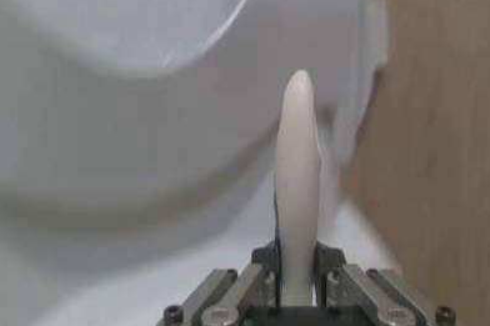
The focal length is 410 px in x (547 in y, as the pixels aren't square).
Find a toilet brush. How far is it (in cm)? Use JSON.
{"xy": [298, 184], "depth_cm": 18.8}
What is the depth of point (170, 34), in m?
0.32
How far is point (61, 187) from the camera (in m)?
0.23
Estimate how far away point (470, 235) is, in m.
0.64
